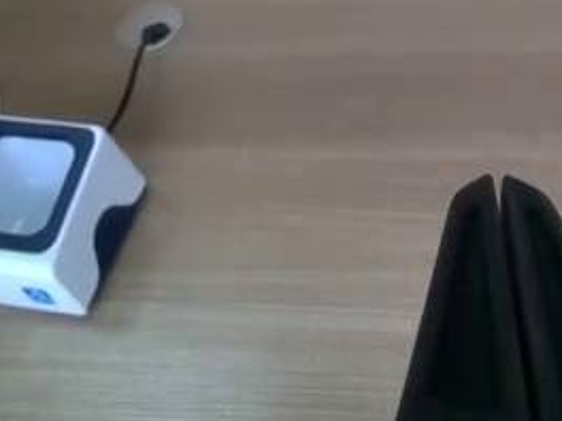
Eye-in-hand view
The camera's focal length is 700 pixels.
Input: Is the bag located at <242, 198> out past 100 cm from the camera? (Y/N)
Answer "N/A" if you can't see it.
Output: N/A
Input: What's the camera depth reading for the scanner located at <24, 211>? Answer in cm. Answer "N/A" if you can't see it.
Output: 46.9
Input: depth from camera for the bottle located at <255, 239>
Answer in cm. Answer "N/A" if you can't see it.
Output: N/A
